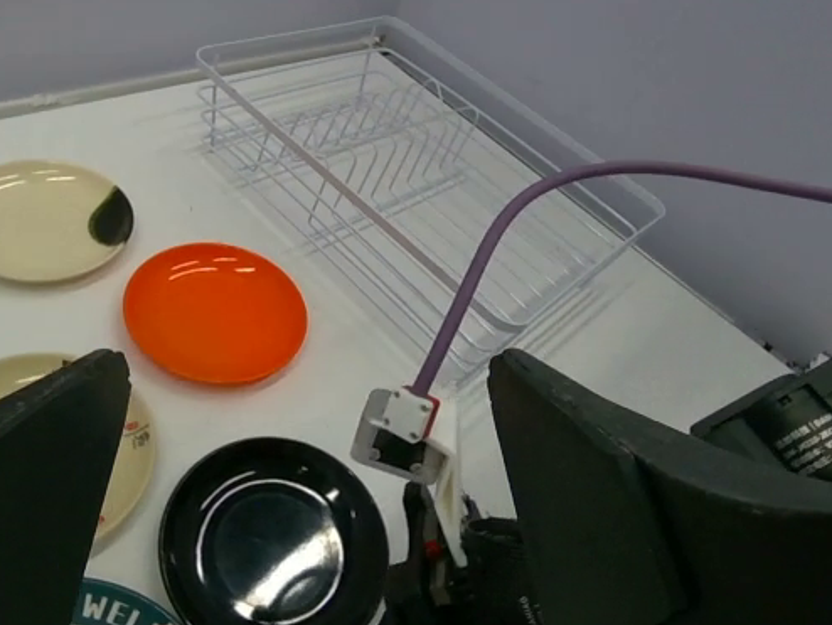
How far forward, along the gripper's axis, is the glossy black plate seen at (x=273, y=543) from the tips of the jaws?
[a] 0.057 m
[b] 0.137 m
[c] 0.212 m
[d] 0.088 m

a

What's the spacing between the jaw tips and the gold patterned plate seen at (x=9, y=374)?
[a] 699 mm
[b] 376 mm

b

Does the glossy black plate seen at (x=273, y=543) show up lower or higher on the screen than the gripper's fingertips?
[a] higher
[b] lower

b

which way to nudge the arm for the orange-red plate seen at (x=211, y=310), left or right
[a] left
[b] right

a

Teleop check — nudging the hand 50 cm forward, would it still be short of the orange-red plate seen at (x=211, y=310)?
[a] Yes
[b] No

b

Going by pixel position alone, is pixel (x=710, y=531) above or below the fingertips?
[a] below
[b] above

a

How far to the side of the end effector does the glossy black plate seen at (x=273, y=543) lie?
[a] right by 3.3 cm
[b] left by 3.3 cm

b

